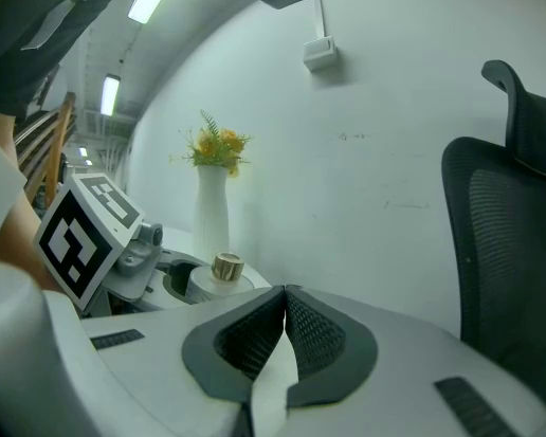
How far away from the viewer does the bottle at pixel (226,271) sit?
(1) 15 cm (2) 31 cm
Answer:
1
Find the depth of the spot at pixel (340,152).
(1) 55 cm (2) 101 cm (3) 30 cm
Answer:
3
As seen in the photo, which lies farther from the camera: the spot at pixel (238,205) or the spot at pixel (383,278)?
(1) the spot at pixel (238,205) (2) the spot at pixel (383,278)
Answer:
1
